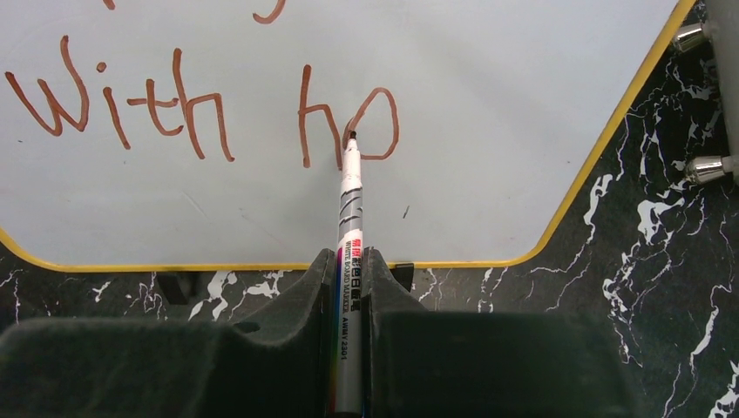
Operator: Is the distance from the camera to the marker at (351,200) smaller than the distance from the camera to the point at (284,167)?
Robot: Yes.
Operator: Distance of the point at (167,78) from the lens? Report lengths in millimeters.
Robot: 163 mm.
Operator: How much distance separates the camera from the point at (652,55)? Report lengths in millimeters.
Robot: 169 mm.
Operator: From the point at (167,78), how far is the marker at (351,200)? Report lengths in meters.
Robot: 0.097 m.
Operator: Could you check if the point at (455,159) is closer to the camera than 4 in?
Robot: No.
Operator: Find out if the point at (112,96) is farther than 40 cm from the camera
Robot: No.
